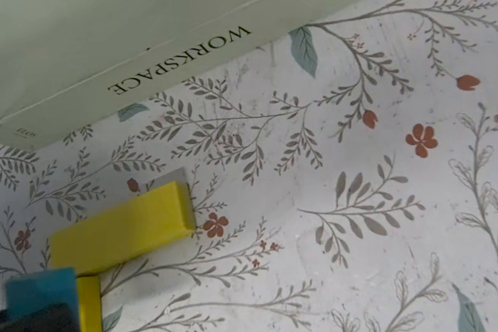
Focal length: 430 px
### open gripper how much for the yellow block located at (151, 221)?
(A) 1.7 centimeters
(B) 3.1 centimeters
(B) 3.1 centimeters

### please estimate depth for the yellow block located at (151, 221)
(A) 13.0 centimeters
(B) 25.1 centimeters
(B) 25.1 centimeters

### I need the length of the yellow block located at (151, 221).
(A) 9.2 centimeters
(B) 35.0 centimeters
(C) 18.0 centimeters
(A) 9.2 centimeters

